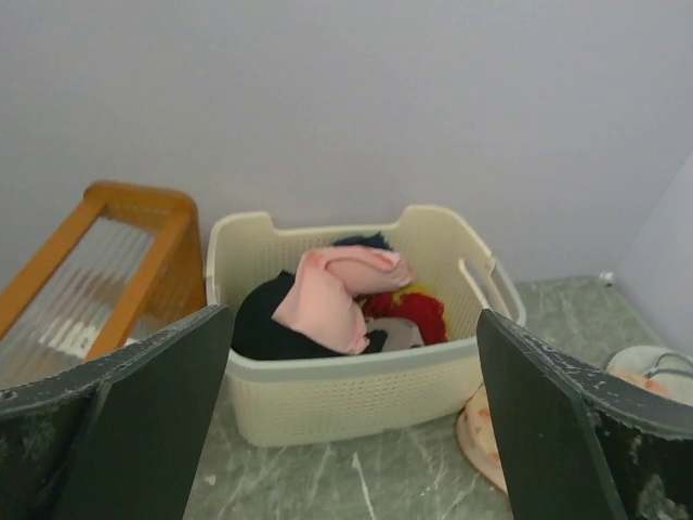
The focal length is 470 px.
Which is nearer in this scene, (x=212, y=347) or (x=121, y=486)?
(x=121, y=486)

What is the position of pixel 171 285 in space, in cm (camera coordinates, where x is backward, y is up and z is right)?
(-54.1, -2.9, -19.8)

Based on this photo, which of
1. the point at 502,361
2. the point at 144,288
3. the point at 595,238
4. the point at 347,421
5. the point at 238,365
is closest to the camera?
the point at 502,361

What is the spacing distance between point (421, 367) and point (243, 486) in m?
0.262

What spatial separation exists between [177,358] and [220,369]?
0.035 m

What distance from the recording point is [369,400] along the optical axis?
0.553 meters

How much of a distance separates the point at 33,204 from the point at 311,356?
15.52 inches

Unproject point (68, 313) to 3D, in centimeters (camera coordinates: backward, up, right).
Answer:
(-39.0, -4.4, -22.5)

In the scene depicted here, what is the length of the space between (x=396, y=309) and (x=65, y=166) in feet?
1.521

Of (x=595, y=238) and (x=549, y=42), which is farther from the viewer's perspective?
(x=595, y=238)

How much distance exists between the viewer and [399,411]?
23.44 inches

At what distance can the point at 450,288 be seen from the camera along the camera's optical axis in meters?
0.726

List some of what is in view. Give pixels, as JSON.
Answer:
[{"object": "white mesh disc", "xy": [671, 379]}]

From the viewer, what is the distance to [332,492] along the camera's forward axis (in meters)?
0.570

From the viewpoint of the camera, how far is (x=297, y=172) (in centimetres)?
64.8

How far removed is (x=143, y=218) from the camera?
18.58 inches

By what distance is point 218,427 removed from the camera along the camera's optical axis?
61.8 cm

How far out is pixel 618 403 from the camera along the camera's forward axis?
73 millimetres
